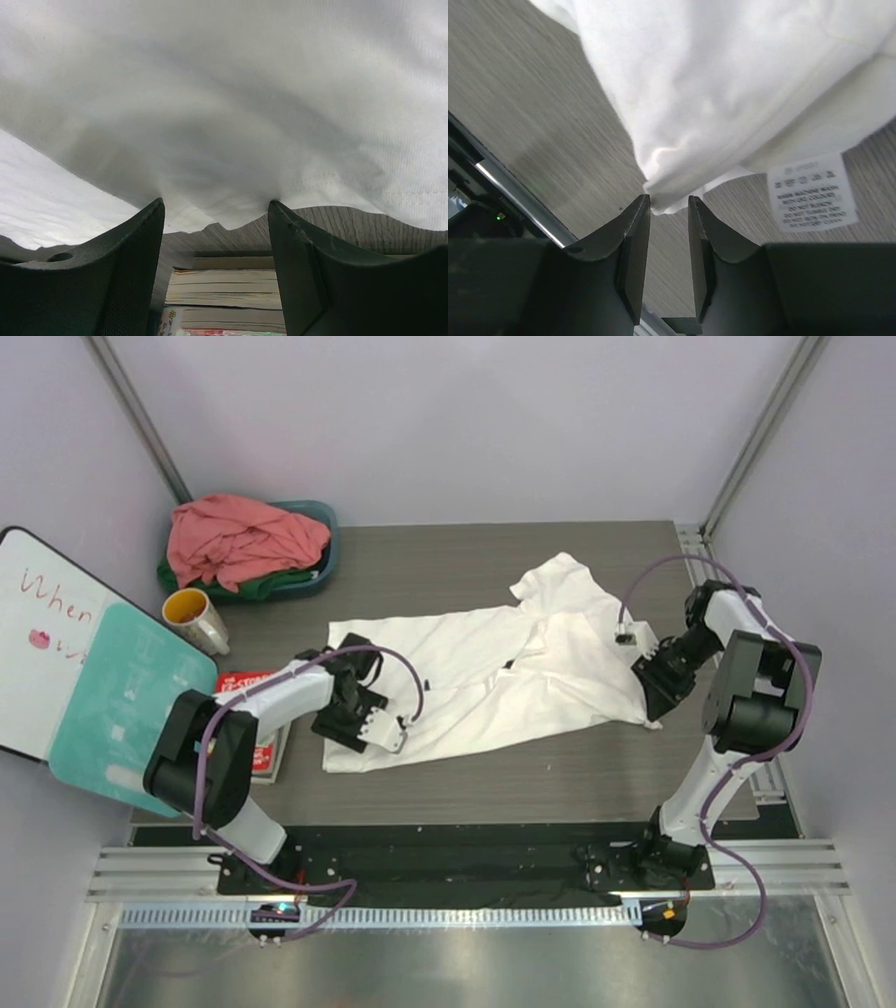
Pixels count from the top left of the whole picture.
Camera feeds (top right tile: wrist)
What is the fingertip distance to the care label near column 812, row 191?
approximately 7.2 cm

